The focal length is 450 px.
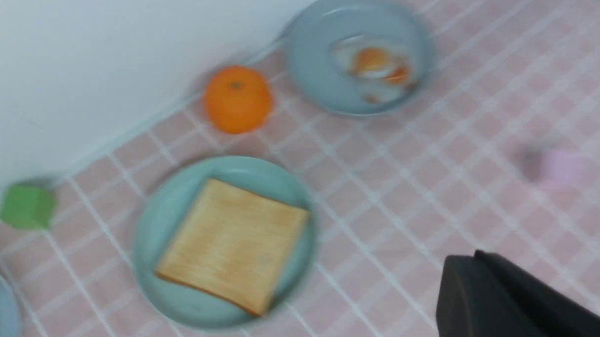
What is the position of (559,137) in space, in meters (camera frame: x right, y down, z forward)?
(0.319, -0.038, 0.554)

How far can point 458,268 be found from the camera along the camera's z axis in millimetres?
107

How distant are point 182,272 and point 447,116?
36.3 cm

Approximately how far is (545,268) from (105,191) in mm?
485

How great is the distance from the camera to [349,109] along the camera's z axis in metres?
0.552

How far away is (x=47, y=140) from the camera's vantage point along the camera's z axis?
46.4 centimetres

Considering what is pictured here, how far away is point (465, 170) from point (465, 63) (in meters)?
0.158

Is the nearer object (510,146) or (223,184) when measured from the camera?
(223,184)

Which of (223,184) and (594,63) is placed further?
(594,63)

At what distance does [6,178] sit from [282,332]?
32.4cm

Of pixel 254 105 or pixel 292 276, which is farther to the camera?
pixel 254 105

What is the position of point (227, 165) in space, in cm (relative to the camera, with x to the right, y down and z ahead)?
(-8.2, -0.3, 50.3)

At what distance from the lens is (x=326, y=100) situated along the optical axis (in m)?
0.555

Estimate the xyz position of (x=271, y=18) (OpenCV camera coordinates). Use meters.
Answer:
(-0.036, -0.190, 0.570)

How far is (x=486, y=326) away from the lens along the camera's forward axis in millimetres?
87

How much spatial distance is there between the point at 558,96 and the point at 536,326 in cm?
58.2

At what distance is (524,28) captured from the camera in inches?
24.60

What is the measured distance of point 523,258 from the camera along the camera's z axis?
486 millimetres

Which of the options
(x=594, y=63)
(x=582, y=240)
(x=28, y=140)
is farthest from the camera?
(x=594, y=63)

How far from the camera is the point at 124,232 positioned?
18.55 inches

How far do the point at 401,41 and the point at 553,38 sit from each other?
0.213 m

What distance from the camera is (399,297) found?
0.459 meters

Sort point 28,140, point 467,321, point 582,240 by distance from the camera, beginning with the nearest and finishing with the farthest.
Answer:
point 467,321 < point 28,140 < point 582,240
